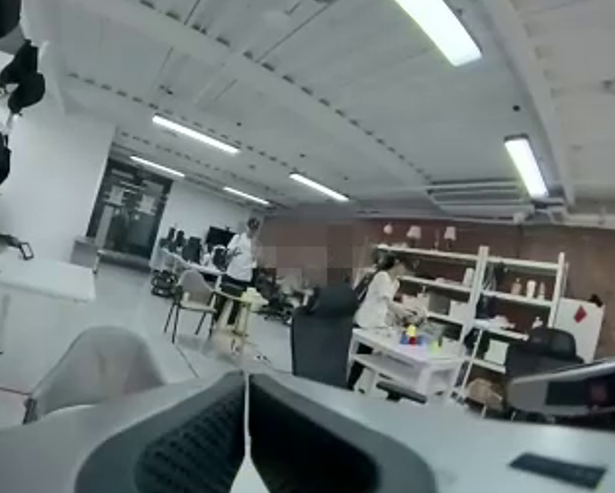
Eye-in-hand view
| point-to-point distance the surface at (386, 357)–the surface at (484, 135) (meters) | 2.44 |
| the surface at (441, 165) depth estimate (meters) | 3.86 |
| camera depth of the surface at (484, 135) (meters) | 2.90 |
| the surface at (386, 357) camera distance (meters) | 2.59 |
